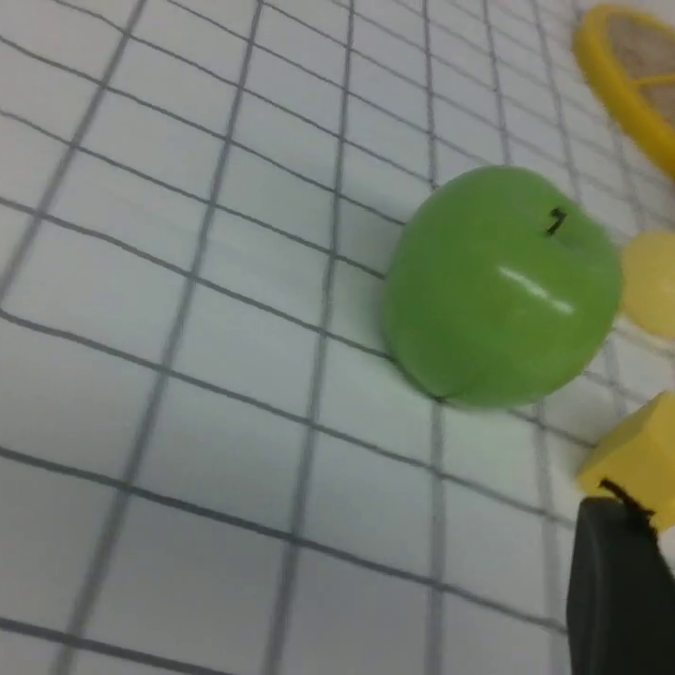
how wide the green apple is? Answer in a sentence.
Answer: It's about 7.4 centimeters across.
